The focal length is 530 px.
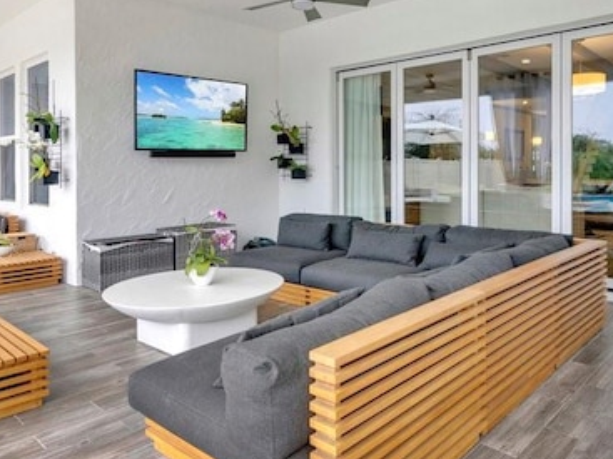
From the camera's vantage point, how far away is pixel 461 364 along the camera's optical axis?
2233 mm

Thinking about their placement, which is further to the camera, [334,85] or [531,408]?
[334,85]

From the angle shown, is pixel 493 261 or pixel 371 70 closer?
pixel 493 261

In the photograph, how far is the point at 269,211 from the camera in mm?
7570

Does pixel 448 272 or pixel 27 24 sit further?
pixel 27 24

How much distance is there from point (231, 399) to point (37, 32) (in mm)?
6058

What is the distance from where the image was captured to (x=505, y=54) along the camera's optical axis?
210 inches

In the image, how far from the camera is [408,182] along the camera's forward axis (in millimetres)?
6371

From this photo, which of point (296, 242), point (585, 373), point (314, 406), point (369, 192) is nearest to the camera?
point (314, 406)

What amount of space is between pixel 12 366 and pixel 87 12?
13.7 feet

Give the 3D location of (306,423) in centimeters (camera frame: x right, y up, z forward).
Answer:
(0, -62, 172)

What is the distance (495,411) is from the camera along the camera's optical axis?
2.56 m

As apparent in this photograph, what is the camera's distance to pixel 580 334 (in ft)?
11.7

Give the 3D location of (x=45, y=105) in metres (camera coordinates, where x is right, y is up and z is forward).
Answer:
(-2.96, 1.42, 6.17)

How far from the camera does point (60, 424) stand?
270cm

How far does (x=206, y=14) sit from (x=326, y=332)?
578cm

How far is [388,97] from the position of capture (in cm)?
652

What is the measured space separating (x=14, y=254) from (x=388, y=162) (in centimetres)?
442

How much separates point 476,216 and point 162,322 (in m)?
3.65

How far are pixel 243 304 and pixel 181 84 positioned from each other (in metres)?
3.81

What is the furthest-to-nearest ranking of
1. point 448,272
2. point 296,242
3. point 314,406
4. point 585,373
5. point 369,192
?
point 369,192, point 296,242, point 585,373, point 448,272, point 314,406

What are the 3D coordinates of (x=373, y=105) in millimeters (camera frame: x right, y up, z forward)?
(863, 1584, 6694)

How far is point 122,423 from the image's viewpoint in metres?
2.70
